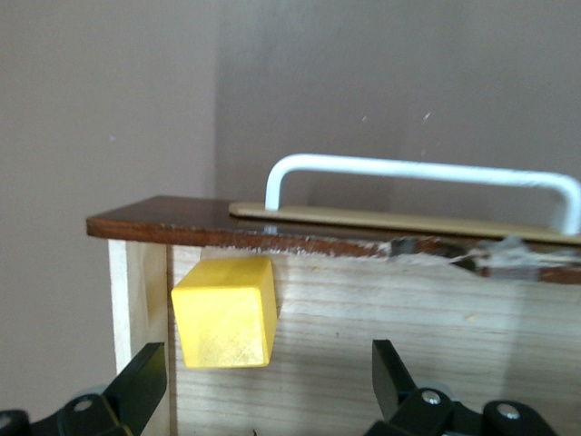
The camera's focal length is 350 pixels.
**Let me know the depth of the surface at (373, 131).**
Close to 12.4 in.

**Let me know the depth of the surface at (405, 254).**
Close to 6.5 in.

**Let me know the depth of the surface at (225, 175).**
Close to 13.0 in.

